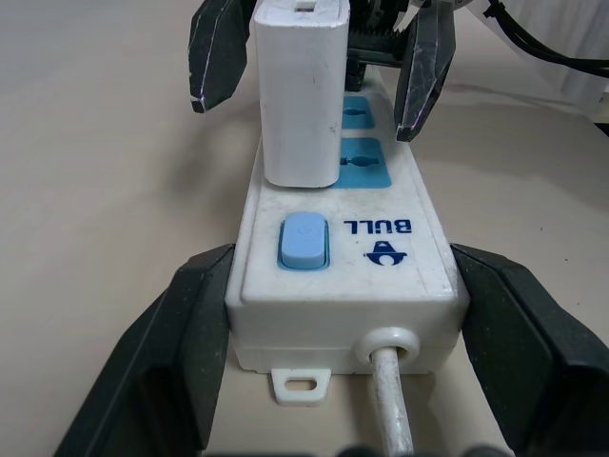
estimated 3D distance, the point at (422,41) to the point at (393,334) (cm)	8.5
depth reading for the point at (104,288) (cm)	12.6
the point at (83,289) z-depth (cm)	12.6
